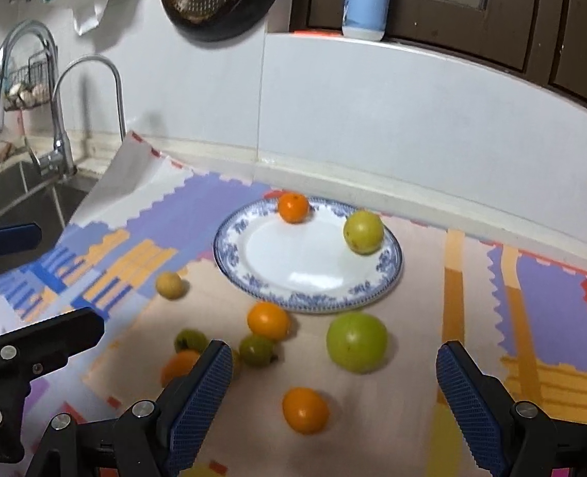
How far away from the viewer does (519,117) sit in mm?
306

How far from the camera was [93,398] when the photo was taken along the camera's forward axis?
7.83 inches

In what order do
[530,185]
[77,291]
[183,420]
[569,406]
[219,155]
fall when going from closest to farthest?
[183,420] → [569,406] → [77,291] → [530,185] → [219,155]

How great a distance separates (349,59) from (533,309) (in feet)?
1.299

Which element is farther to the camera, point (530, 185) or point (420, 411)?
point (530, 185)

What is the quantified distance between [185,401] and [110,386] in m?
0.195

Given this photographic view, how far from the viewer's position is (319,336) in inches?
10.68

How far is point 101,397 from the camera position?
201 millimetres

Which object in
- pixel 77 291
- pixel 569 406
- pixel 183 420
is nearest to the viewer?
pixel 183 420

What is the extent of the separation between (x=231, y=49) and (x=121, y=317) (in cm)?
39.7

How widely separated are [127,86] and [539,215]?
76.5 centimetres

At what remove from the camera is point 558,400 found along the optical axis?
0.633ft

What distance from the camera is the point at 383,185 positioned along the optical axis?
436 mm

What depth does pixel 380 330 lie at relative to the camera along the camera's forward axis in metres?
0.226

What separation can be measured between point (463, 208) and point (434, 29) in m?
0.269

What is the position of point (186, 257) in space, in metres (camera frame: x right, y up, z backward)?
(-0.126, -0.020, -0.357)

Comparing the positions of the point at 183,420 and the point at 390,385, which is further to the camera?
the point at 390,385

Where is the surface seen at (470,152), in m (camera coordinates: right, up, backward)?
(0.229, 0.117, -0.361)

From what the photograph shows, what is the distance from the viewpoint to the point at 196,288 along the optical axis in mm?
317

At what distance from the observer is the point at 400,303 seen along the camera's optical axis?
308 millimetres

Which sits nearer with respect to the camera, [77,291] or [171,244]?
[77,291]

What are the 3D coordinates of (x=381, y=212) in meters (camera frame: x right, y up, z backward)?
(0.126, 0.038, -0.442)

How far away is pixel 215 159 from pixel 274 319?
13.75 inches
